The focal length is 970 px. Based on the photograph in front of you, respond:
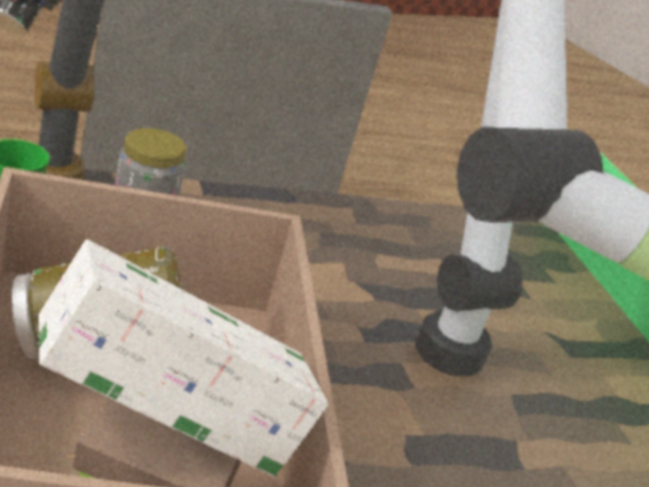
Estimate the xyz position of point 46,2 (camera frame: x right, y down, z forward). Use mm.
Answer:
(-394, -344, 1336)

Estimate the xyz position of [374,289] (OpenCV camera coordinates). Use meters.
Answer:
(0.057, 0.054, 1.135)

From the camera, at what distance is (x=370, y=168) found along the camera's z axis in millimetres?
2890

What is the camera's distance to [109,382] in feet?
2.096

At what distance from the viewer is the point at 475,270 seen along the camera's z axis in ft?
3.215

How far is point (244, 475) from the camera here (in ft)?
2.703

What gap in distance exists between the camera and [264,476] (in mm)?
829

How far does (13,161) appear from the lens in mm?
1004

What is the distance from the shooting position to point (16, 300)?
0.813 metres

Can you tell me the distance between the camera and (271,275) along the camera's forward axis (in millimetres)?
1012

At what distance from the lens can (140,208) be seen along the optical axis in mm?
951

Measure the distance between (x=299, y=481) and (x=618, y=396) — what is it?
0.449m

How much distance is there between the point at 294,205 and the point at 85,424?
1.685 ft

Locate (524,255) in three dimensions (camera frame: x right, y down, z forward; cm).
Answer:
(25.7, 1.5, 130.2)
